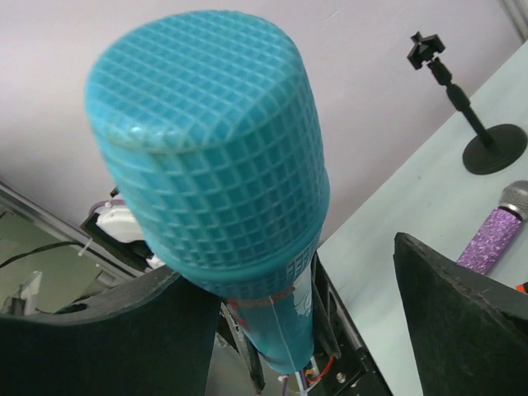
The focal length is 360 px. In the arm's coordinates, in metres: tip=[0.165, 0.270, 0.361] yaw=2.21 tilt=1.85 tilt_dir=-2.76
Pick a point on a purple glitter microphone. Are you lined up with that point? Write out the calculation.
Purple glitter microphone: at (499, 227)
Where the gripper would land if lowered vertically: below the image
Offset right in the image ~ 0.070 m
Offset up in the image ~ 0.267 m
Image right, in the arm's axes = (cos(yaw), sin(yaw)) = (cos(2.21), sin(2.21)) = (-0.597, 0.803)
Image up, in the arm's axes = (-sin(yaw), cos(yaw)) = (-0.803, -0.597)
Move = offset right * image right + offset up * image up = 0.070 * (-0.597, 0.803) + 0.267 * (-0.803, -0.597) = (-0.256, -0.103) m
Goal = tip + move = (0.165, 0.270) + (-0.256, -0.103) = (-0.091, 0.167) m
Distance to move = sqrt((-0.256)**2 + (-0.103)**2) = 0.276 m
Lined up (within 0.02 m)? 0.276 >= 0.02, so no
